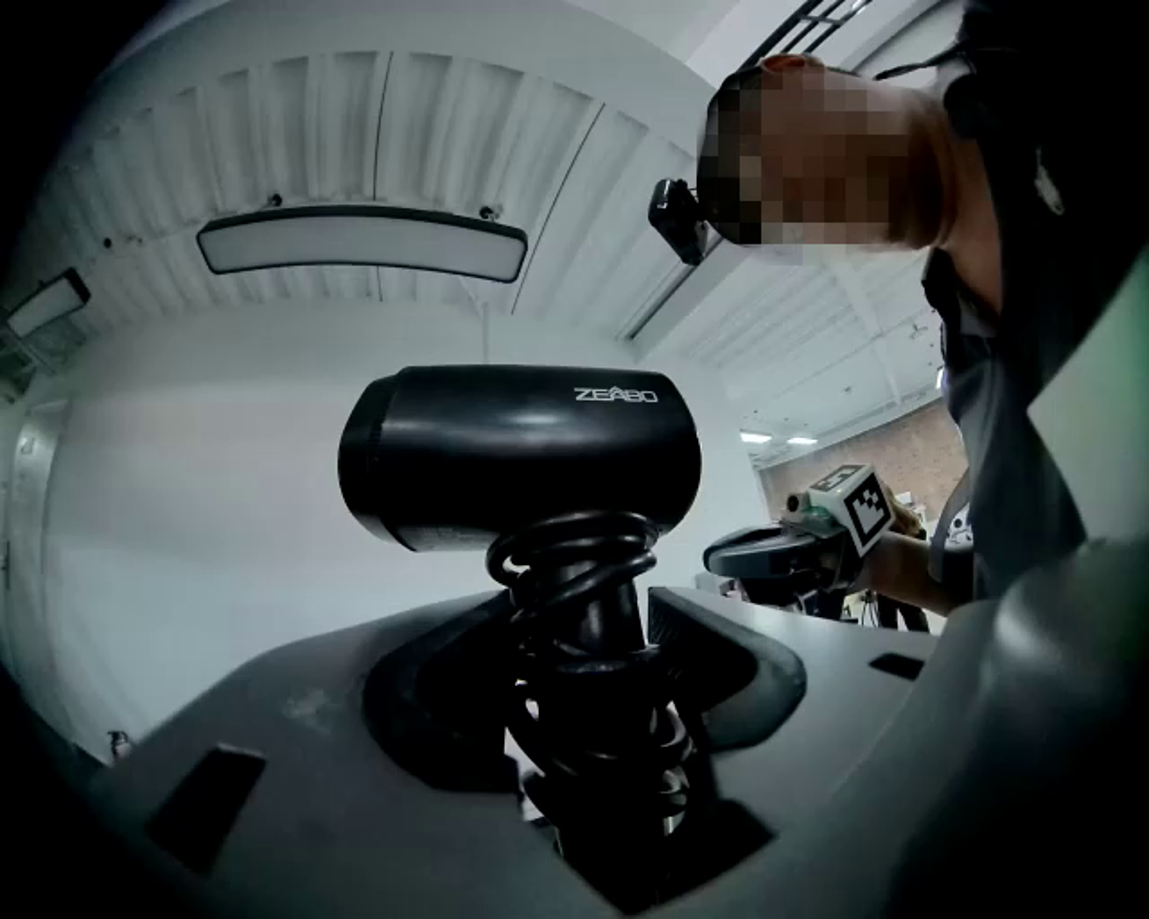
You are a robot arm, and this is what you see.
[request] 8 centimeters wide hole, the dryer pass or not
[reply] yes
